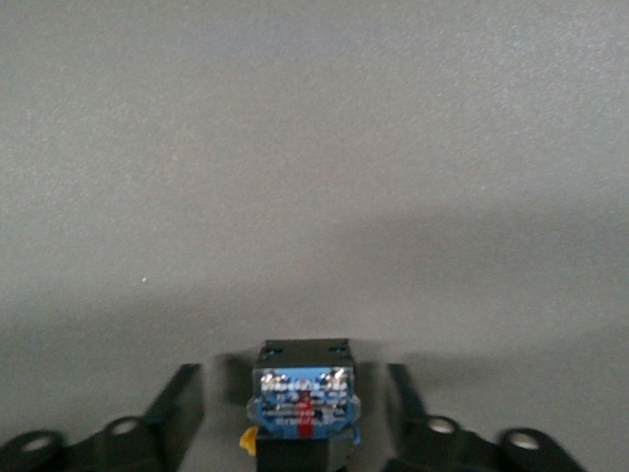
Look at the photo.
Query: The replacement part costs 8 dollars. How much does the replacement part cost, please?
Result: 8 dollars
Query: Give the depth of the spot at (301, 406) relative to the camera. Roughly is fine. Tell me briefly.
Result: About 14 centimeters from the camera.
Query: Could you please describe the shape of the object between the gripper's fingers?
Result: It looks small and boxy, roughly like a rectangular block.
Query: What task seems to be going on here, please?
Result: A gripper seems to be picking up or placing a small object.
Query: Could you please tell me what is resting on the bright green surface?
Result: The surface is actually grey.
